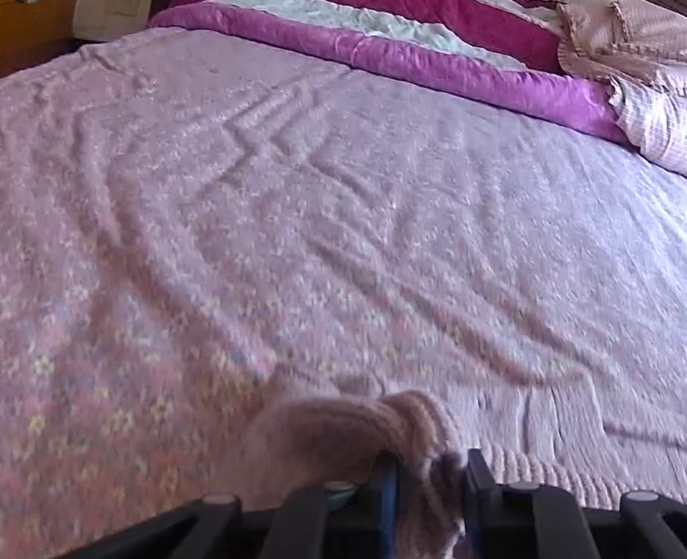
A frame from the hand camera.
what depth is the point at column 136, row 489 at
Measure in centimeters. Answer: 18.3 cm
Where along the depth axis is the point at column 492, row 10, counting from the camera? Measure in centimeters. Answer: 132.4 cm
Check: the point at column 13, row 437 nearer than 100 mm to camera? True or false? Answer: False
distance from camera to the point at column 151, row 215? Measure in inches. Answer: 14.1 in
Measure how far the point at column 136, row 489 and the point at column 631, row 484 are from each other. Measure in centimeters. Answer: 22.3 cm
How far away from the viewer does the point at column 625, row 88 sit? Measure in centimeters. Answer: 94.1 cm
